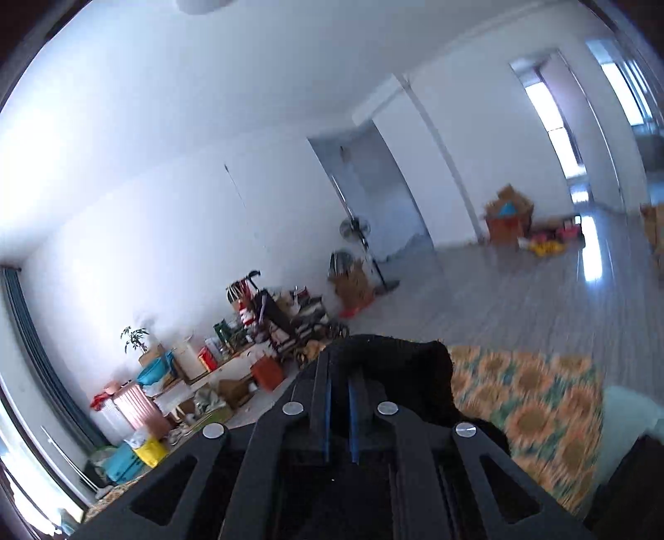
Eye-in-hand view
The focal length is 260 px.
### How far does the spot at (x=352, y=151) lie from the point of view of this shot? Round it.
10 ft

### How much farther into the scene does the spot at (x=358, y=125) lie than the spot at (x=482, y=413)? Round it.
8 ft

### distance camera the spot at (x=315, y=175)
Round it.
8 ft

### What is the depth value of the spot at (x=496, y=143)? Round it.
6 ft

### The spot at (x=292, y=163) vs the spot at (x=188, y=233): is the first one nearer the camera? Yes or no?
No

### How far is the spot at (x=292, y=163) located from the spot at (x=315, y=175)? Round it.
1 ft

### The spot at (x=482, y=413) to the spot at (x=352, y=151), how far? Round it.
11 ft

